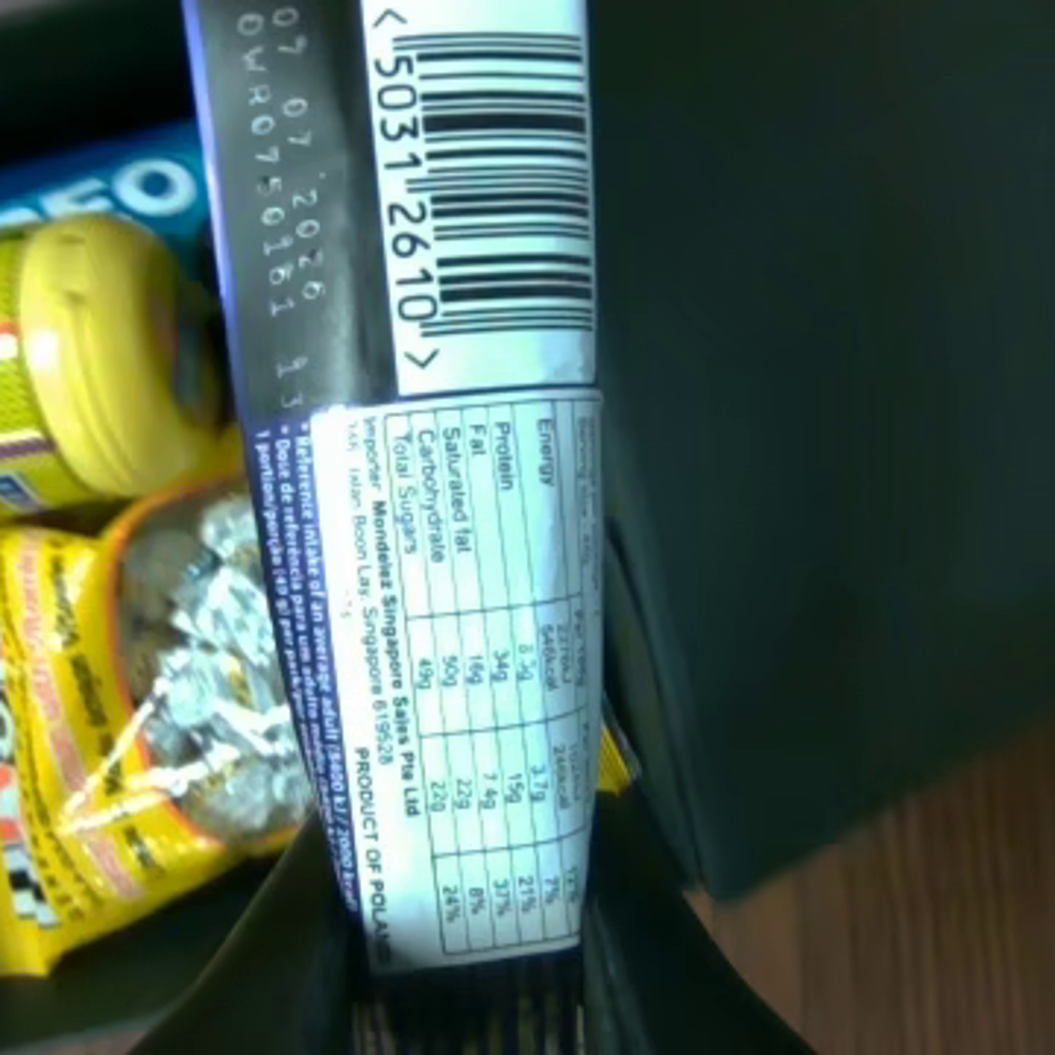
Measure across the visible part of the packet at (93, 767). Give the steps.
Actual size ~ 9.1 cm
Edge pixels: (42, 527), (128, 925)
Size in the image = sqrt((128 - 42)**2 + (925 - 527)**2) = 407 px
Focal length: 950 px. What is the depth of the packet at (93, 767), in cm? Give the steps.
Distance from the camera = focal length * actual size / size in the image = 950 * 9.1 / 407 = 21.2 cm
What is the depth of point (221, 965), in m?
0.07
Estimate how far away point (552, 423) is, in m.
0.07
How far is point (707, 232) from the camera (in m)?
0.19
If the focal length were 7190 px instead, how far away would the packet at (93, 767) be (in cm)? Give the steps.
Distance from the camera = focal length * actual size / size in the image = 7190 * 9.1 / 407 = 160.8 cm
